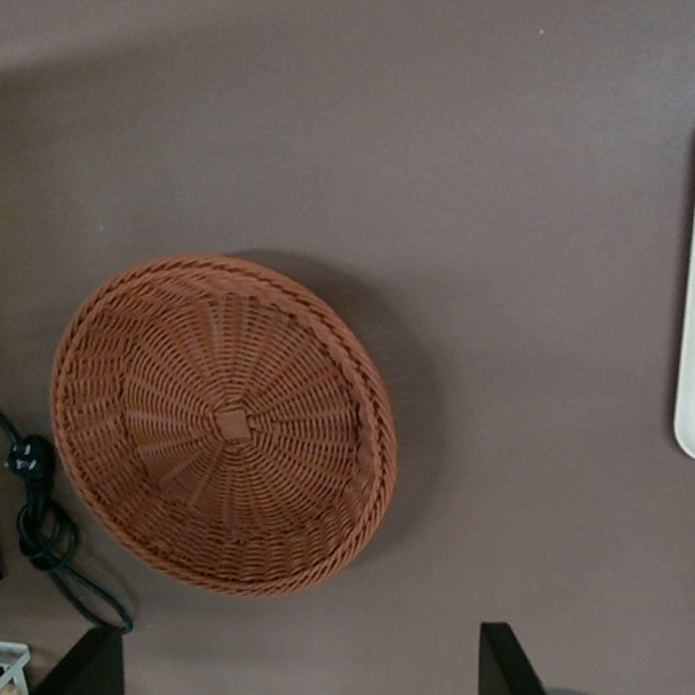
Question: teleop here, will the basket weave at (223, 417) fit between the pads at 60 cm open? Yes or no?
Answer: Yes.

